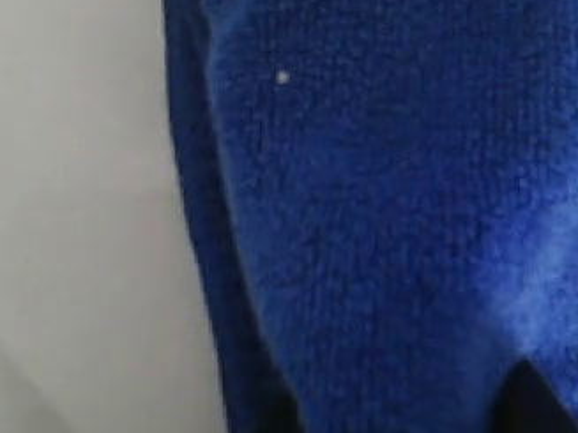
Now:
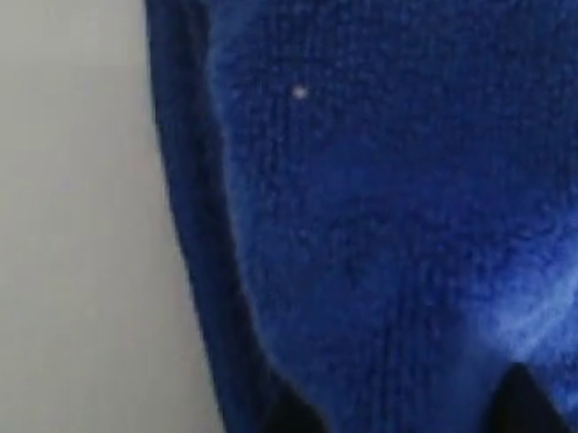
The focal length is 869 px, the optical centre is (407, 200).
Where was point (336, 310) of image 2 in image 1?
moved
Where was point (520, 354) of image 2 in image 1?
moved
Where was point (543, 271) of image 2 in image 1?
moved
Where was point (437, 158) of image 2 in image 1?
moved
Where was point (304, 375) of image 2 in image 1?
moved
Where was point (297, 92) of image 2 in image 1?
moved
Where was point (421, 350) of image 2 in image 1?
moved
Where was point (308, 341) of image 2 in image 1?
moved
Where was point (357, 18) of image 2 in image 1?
moved
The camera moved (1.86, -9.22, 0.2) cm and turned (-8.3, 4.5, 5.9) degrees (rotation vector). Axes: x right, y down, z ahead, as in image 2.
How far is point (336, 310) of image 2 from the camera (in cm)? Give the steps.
Match in image 1: it moved, so can't triangulate
Depth ≈ 9.2 cm
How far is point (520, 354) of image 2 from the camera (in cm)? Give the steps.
Match in image 1: it moved, so can't triangulate
Depth ≈ 10.3 cm
